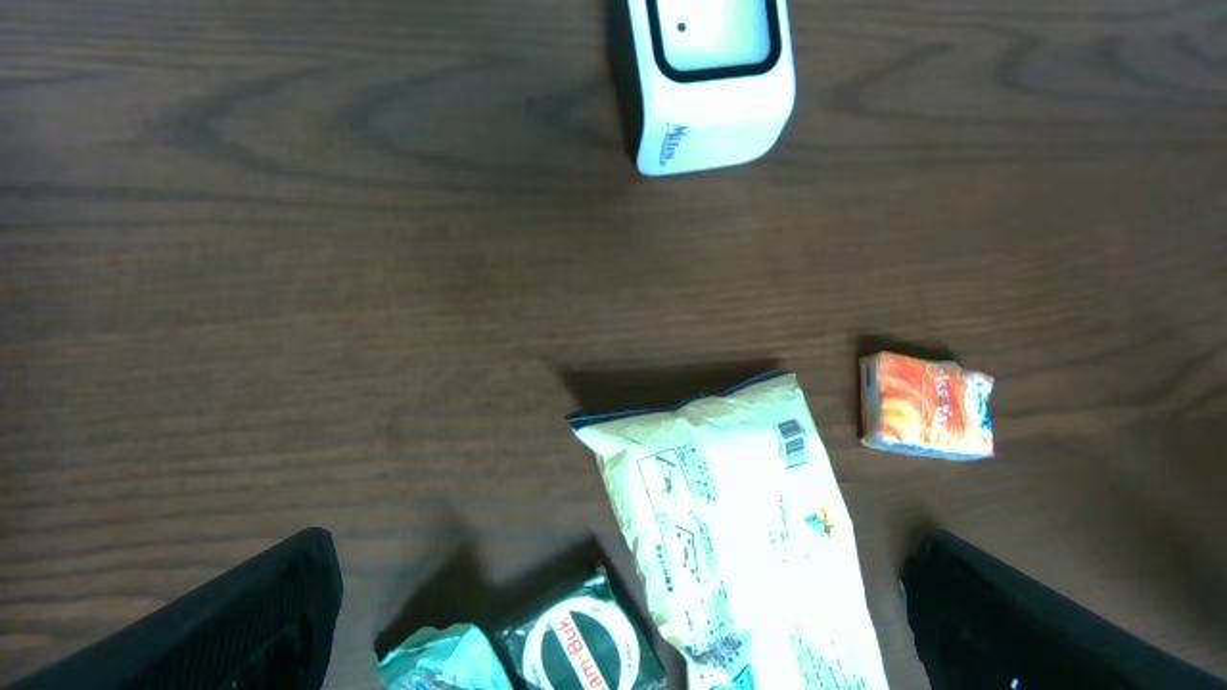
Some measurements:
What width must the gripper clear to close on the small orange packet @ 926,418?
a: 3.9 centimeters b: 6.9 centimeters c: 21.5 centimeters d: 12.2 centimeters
b
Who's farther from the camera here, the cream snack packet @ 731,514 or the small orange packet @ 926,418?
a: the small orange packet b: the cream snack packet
a
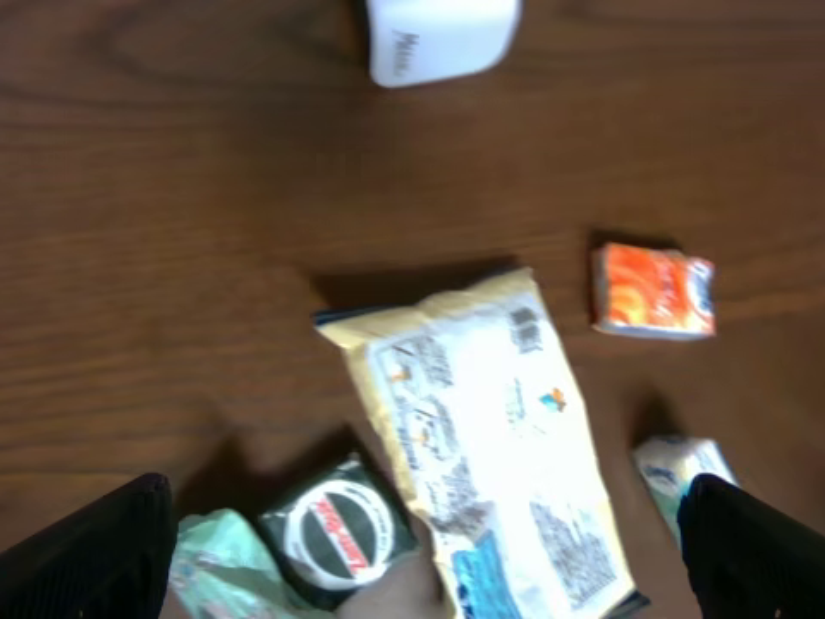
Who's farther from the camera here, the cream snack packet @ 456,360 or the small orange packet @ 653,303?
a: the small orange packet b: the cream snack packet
a
